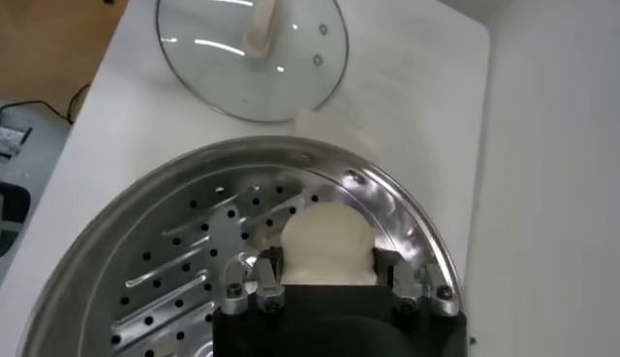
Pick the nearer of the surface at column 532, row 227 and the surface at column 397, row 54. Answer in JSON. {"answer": "surface at column 532, row 227"}
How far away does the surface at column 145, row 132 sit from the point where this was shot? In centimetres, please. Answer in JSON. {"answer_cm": 41.0}
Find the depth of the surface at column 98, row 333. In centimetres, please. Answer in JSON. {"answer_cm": 23.3}
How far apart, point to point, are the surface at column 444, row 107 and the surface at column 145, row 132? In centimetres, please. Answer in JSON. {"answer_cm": 47.4}
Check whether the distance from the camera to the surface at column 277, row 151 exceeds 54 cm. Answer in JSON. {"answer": false}
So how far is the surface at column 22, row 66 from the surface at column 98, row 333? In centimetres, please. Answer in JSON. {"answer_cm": 122.5}
